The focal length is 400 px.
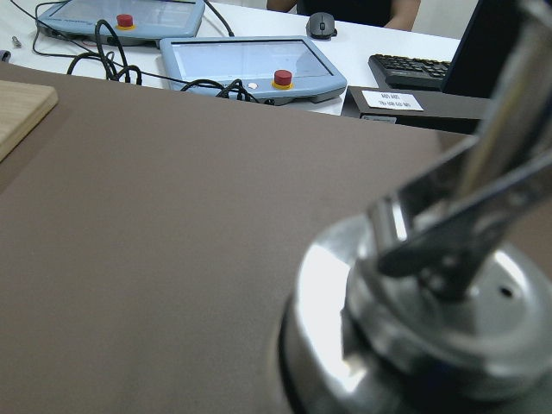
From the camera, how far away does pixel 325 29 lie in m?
0.920

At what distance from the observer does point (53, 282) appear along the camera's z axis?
0.251m

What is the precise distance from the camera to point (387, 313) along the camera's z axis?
6.02 inches

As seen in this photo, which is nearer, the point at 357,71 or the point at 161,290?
the point at 161,290

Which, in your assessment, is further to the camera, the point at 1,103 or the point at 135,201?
the point at 1,103

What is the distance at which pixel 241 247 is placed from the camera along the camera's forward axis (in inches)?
11.45

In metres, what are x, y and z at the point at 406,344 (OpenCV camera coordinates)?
(0.048, 0.051, 0.147)

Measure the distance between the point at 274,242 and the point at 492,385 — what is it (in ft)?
0.581

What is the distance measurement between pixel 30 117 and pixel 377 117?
0.411 m

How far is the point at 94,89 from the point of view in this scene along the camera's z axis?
0.431 meters

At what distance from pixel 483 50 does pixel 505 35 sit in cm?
2.5

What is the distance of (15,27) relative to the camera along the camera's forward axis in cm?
78.4

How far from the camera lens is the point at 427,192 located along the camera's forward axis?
0.160 metres

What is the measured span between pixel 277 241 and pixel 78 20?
2.366 feet

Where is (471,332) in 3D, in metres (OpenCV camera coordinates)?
(0.074, 0.048, 0.151)

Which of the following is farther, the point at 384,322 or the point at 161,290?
the point at 161,290

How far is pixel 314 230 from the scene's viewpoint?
1.021ft

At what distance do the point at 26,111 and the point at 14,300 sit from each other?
0.196 m

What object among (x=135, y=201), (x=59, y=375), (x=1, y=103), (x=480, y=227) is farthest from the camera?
(x=1, y=103)

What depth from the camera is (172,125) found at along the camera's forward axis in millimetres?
398

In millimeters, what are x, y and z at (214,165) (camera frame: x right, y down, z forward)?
(-56, -36, 358)

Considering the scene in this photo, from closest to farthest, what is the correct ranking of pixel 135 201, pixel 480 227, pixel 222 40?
pixel 480 227 → pixel 135 201 → pixel 222 40
